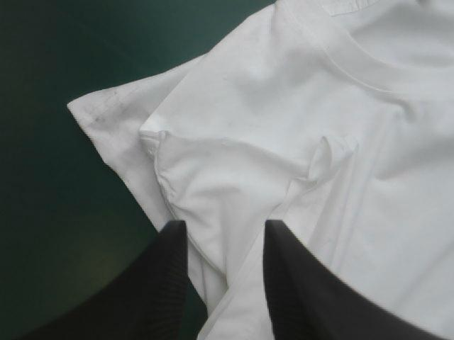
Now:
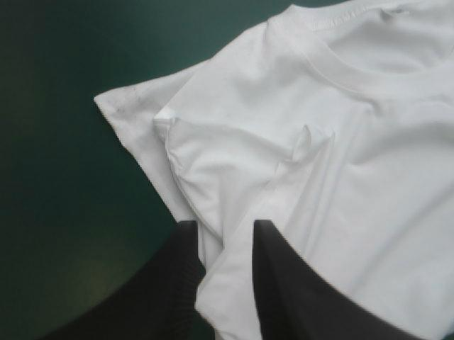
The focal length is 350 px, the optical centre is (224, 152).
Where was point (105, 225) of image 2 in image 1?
[87, 257]
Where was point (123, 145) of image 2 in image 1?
[104, 162]
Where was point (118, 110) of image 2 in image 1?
[97, 119]
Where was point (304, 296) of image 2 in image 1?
on the gripper
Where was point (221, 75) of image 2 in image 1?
[220, 75]
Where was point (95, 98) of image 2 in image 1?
[68, 105]
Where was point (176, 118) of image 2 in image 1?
[167, 133]
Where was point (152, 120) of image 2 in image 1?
[138, 131]
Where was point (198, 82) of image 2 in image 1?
[192, 84]
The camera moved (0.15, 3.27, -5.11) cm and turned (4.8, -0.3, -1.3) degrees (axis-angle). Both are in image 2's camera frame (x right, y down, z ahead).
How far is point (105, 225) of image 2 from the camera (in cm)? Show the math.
In image 1: (87, 257)
Lens distortion: small
Corrected for the turn = (87, 257) rotated by (-4.8, 0.3, 1.3) degrees = (82, 286)
Disparity in y = 286 - 225 = 61 px
Pixels from centre = 286 - 152 = 134 px
Depth = (focal length * move down - pixels from centre * move ahead) / disparity = (350 * 3.27 - 134 * (-5.11)) / 61 = (1144.5 - (-684.74)) / 61 = 1829.24 / 61 = 30.0 cm
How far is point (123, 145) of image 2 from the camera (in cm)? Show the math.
In image 1: (104, 162)
Lens distortion: small
Corrected for the turn = (104, 162) rotated by (-4.8, 0.3, 1.3) degrees = (105, 189)
Disparity in y = 189 - 145 = 44 px
Pixels from centre = 189 - 152 = 37 px
Depth = (focal length * move down - pixels from centre * move ahead) / disparity = (350 * 3.27 - 37 * (-5.11)) / 44 = (1144.5 - (-189.07)) / 44 = 1333.57 / 44 = 30.3 cm
